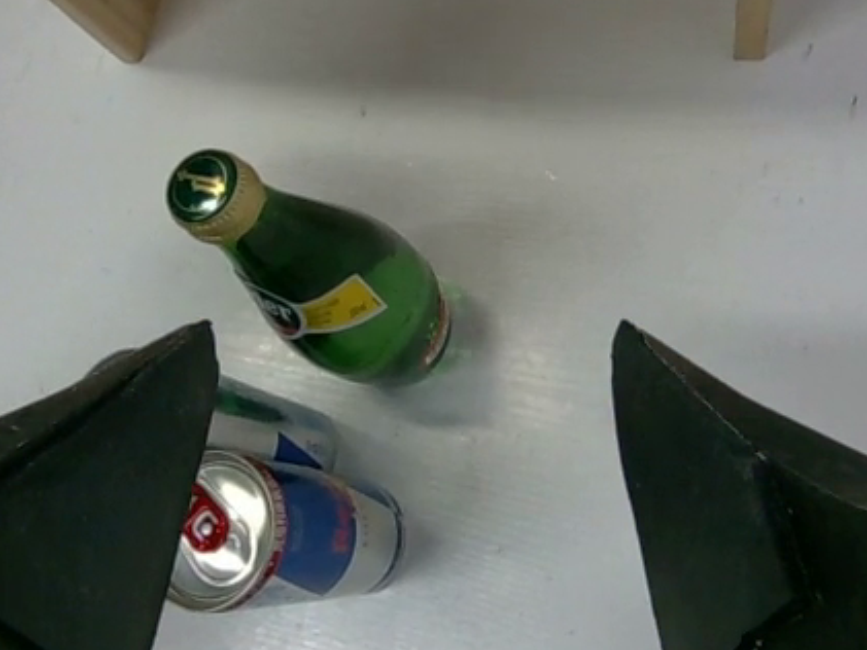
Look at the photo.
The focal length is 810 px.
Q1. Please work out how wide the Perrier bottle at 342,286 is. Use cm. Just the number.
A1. 5.0

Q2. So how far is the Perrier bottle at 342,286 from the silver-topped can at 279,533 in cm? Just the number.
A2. 8.8

